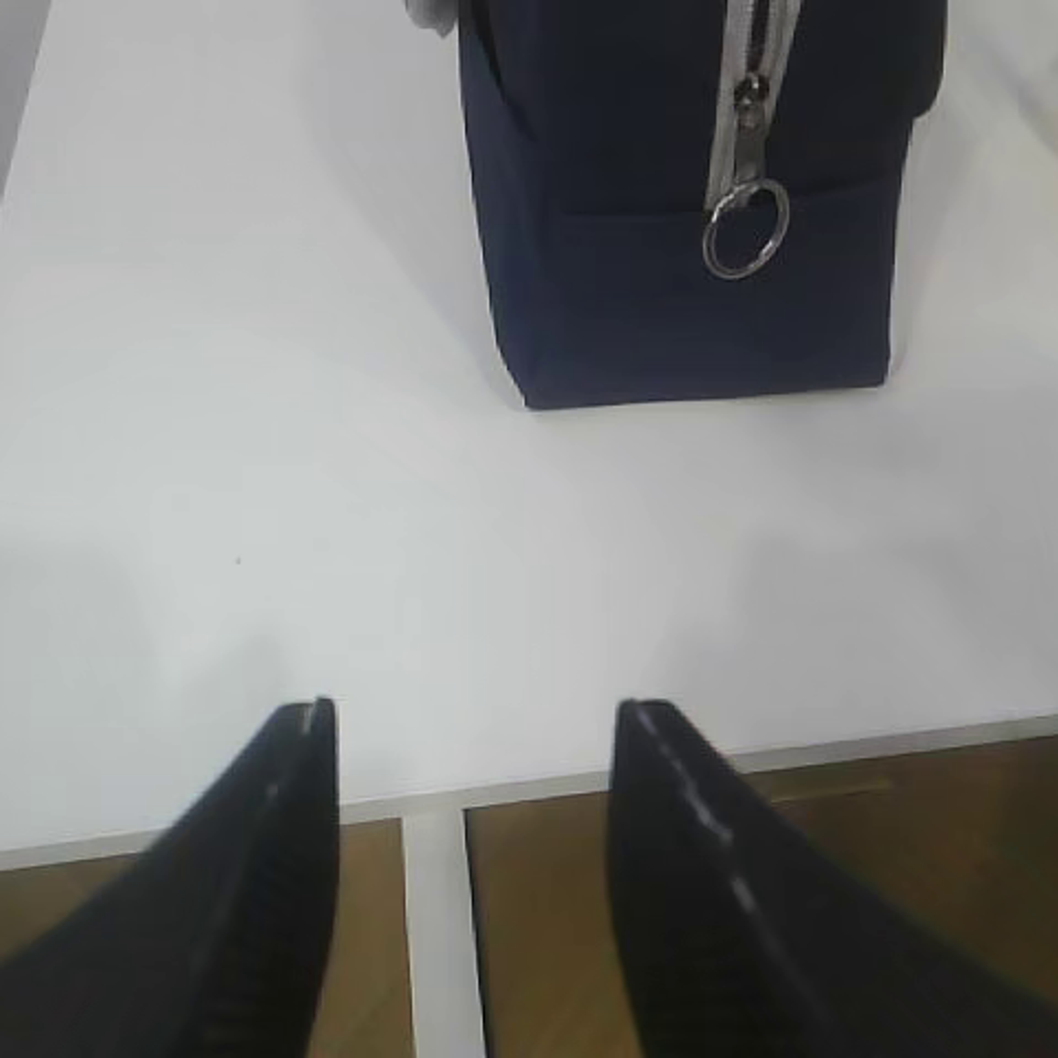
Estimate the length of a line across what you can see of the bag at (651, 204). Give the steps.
Physical size ≈ 15.2 cm
Opposite edges: (477, 204), (898, 204)
Apparent size = 898 - 477 = 421 px
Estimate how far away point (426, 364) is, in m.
0.46
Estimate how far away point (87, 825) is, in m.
0.36
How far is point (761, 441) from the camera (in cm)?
41.7
